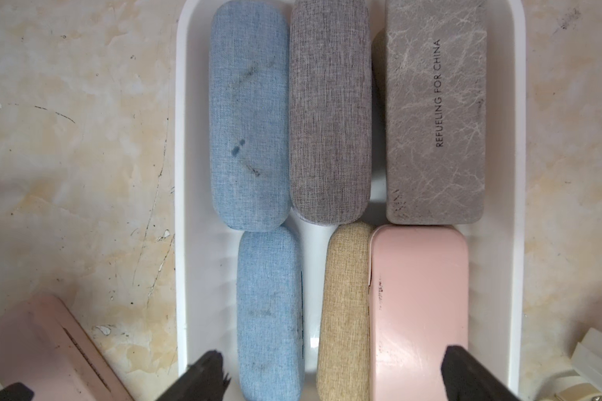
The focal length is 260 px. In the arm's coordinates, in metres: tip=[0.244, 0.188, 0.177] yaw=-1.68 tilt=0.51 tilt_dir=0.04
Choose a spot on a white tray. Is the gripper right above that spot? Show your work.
White tray: at (187, 196)
Where the gripper would land: (343, 292)
Error right in the picture ≈ -0.121 m
Error up in the picture ≈ 0.074 m
Picture right, in the arm's axes = (cos(yaw), sin(yaw)) = (cos(-1.68), sin(-1.68)) = (-0.109, -0.994)
Picture up, in the arm's axes = (-sin(yaw), cos(yaw)) = (0.994, -0.109)
Move = error right × picture right + error up × picture up = -0.121 × (-0.109, -0.994) + 0.074 × (0.994, -0.109) = (0.087, 0.112) m
Goal = tip + move = (0.244, 0.188) + (0.087, 0.112) = (0.331, 0.300) m
Distance to move = √(0.087² + 0.112²) = 0.142 m
Lined up (within 0.02 m)? 0.142 ≥ 0.02, so no
